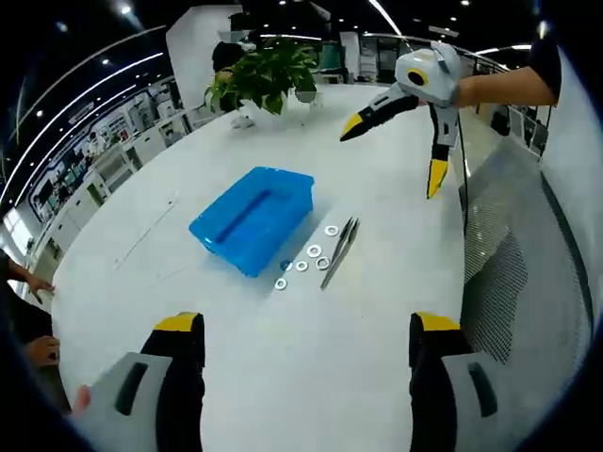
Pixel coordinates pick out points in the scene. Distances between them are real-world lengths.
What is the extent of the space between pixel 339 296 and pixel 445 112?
0.892 ft

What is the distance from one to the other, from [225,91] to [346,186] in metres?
0.525

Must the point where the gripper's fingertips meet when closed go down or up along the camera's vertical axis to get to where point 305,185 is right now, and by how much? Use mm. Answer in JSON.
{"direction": "up", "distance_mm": 119}

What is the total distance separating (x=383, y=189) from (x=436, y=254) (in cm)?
15.6

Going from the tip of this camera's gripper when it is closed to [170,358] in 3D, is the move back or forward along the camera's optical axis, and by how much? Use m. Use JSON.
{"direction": "back", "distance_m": 0.060}

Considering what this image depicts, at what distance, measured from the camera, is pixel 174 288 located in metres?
0.246

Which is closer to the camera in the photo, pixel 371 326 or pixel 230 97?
pixel 371 326

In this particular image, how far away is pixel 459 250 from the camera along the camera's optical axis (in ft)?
0.749

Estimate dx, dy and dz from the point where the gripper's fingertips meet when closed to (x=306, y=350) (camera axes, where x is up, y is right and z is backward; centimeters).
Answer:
(-7.1, -0.2, -6.4)

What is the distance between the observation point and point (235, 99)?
56.4cm

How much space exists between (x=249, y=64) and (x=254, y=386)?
0.769 metres

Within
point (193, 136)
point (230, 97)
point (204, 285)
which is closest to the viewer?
point (204, 285)

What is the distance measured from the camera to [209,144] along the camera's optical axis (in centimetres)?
65.4

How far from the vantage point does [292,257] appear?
26.5 centimetres

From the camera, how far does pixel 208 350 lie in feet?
0.600

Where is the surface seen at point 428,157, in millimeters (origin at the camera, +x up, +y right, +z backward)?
(175, 309, -411)

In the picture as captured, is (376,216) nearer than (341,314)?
No

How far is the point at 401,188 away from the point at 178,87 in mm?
3976

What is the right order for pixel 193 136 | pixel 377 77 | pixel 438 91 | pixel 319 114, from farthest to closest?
1. pixel 377 77
2. pixel 193 136
3. pixel 319 114
4. pixel 438 91

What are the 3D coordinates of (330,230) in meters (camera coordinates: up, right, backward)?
(-0.004, 0.036, -0.290)

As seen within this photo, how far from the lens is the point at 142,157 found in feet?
5.662

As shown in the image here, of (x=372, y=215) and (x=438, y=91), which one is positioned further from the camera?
(x=372, y=215)

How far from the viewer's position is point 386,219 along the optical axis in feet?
0.951

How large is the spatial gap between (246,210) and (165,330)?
283mm

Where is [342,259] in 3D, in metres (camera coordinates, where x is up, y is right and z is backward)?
(-0.042, 0.048, -0.253)

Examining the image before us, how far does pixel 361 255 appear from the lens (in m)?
0.253

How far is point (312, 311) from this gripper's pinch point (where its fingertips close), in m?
0.102
